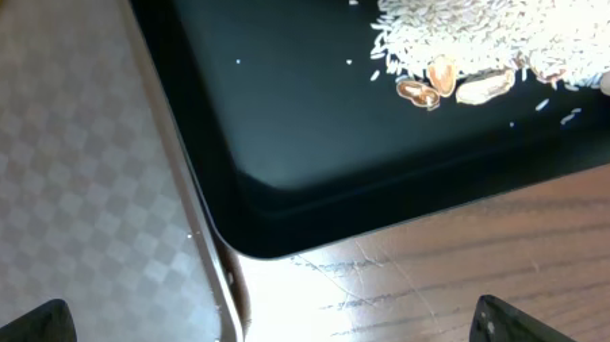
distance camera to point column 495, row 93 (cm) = 22
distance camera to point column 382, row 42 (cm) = 22
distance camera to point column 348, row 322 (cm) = 26
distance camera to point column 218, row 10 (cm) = 22
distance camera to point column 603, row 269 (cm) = 25
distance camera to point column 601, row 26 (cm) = 22
